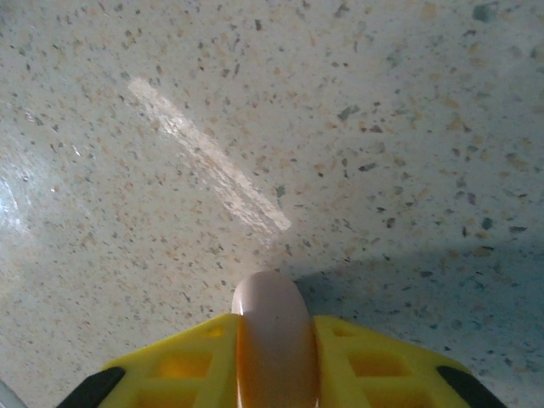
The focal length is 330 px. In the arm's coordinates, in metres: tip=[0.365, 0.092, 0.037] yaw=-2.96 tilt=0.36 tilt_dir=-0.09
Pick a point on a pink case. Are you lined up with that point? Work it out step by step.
Pink case: pixel (272, 297)
Spot straight below the gripper: (278, 331)
Error right in the image ≈ -0.002 m
Error up in the image ≈ 0.009 m
Image right, in the arm's axes = (cos(yaw), sin(yaw)) = (cos(-2.96), sin(-2.96)) = (-0.984, -0.181)
Image up, in the arm's axes = (-sin(yaw), cos(yaw)) = (0.181, -0.984)
Move = error right × image right + error up × image up = -0.002 × (-0.984, -0.181) + 0.009 × (0.181, -0.984) = (0.004, -0.008) m
Goal = tip + move = (0.365, 0.092) + (0.004, -0.008) = (0.369, 0.084) m
Distance to move = √(0.004² + (-0.008)²) = 0.009 m
Lined up (within 0.02 m)? 0.009 < 0.02, so yes
